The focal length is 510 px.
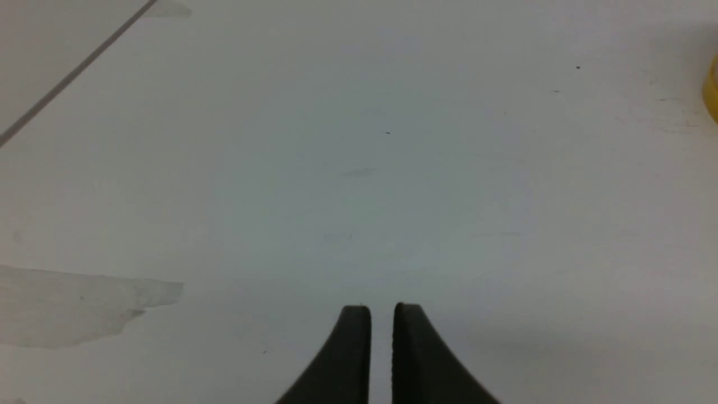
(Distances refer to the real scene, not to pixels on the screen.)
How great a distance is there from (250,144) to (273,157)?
0.024 m

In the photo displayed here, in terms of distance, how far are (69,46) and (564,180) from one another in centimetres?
45.5

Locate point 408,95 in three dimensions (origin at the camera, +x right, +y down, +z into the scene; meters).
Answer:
(0.038, -0.091, 0.407)

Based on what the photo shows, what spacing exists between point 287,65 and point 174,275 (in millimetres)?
239

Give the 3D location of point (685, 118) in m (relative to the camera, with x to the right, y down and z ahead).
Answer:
(0.239, -0.067, 0.375)

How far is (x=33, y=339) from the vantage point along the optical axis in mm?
249

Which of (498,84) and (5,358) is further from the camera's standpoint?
(498,84)

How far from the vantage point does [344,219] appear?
1.002 ft

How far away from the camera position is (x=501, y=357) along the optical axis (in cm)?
23.7

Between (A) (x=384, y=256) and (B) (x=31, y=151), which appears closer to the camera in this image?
(A) (x=384, y=256)

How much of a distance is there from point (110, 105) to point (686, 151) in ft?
1.399

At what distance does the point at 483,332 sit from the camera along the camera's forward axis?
0.247 metres

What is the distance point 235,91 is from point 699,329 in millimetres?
351

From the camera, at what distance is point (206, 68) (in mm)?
445

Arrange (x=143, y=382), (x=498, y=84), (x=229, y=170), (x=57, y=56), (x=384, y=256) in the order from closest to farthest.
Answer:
(x=143, y=382) → (x=384, y=256) → (x=229, y=170) → (x=498, y=84) → (x=57, y=56)

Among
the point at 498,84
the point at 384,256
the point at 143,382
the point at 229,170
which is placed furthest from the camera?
the point at 498,84

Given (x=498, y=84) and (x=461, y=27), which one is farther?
(x=461, y=27)

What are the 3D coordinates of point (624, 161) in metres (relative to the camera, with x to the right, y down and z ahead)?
(0.176, -0.031, 0.340)

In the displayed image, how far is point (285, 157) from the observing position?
35.0 centimetres

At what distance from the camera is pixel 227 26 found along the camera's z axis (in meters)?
0.506

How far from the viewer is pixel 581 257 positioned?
280 mm

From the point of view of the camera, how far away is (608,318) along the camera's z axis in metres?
0.251

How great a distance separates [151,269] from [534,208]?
225 mm
